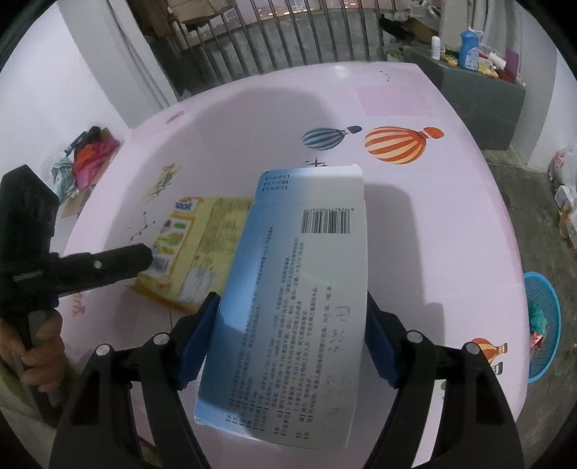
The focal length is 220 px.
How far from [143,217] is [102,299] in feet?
0.35

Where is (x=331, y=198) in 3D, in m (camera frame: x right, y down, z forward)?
(0.027, -0.024, 0.129)

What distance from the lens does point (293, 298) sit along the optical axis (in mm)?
101

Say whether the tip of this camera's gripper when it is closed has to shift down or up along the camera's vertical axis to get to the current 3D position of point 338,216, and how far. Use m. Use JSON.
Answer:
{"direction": "up", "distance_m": 0.049}

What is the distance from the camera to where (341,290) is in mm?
99

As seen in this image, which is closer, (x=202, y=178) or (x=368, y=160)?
(x=368, y=160)

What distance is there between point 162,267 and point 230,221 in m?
0.07

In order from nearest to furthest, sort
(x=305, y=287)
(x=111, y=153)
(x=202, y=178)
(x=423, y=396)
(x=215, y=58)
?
(x=423, y=396) < (x=305, y=287) < (x=202, y=178) < (x=111, y=153) < (x=215, y=58)

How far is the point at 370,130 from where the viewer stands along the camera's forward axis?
19.8cm

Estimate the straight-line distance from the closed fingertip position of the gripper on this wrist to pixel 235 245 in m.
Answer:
0.06

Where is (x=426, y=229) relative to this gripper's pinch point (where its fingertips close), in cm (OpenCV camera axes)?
(9.5, -4.2, 0.2)

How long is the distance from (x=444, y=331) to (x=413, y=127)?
0.654ft

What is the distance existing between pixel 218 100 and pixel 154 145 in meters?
0.14

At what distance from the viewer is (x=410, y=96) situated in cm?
22.3

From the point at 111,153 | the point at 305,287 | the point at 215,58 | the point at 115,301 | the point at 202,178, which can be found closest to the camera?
the point at 305,287

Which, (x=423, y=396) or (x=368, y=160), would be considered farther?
(x=368, y=160)

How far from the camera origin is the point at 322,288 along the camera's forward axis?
101 mm

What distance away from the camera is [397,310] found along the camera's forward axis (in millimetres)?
111

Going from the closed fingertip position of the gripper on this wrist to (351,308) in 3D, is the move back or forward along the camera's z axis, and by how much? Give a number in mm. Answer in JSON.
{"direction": "back", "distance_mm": 35}

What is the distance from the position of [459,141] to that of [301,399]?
26.0cm

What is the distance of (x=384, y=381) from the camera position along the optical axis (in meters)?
0.09

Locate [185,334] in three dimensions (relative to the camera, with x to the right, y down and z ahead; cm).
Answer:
(-4.4, 4.1, 8.2)

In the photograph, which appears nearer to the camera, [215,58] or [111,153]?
[111,153]

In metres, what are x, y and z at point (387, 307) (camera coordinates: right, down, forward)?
(0.058, 0.039, 0.114)

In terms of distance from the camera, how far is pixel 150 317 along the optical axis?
14.9 centimetres

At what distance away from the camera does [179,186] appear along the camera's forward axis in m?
0.23

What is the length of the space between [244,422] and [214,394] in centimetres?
1.9
